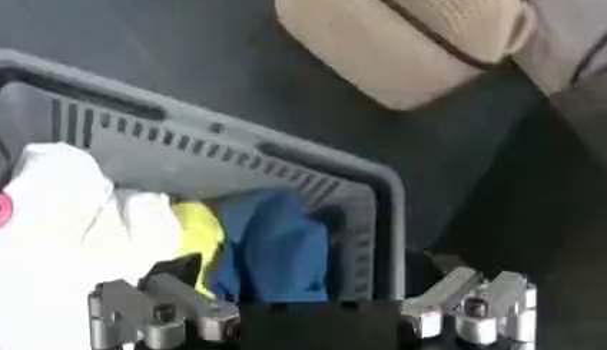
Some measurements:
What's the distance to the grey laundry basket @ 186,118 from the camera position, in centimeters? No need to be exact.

Maybe 44 centimeters.

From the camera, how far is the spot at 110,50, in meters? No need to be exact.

That's 0.68 meters.

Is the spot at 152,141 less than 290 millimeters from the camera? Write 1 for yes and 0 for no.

0

